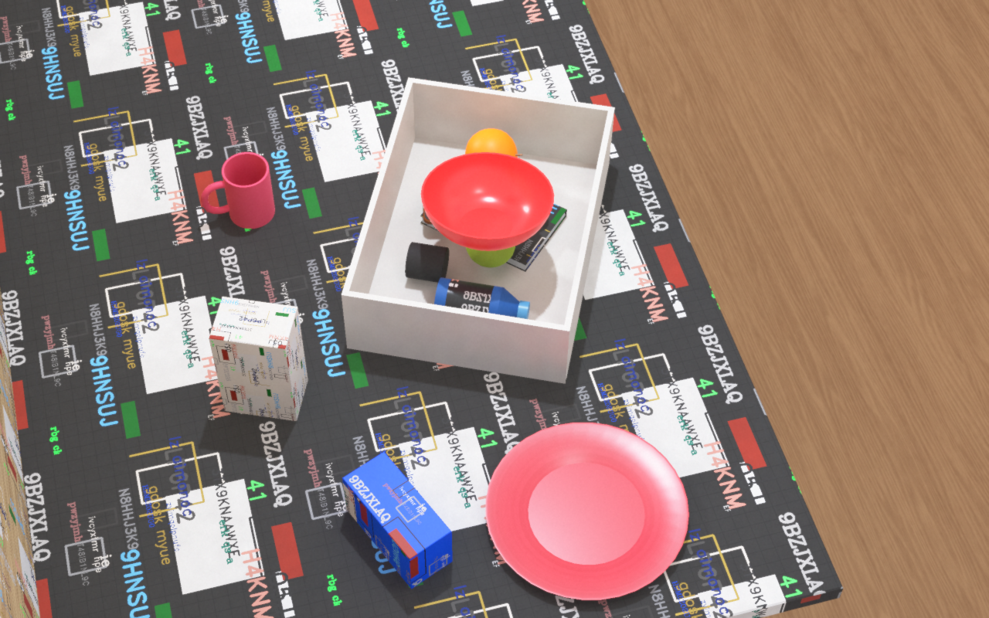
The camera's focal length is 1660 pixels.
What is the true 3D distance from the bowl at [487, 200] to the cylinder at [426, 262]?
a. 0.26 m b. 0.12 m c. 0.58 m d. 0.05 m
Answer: b
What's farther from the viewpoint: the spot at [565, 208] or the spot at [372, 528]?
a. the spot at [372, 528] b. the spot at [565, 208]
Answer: b
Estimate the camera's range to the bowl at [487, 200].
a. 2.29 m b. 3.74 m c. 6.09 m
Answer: a
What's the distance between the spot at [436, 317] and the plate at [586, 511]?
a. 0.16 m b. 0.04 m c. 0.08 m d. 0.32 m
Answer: d
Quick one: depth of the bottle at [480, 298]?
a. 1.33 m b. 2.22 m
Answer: b
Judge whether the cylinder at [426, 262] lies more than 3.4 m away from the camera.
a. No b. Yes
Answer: a
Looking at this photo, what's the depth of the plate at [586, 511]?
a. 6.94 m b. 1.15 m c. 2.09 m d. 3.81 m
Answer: c
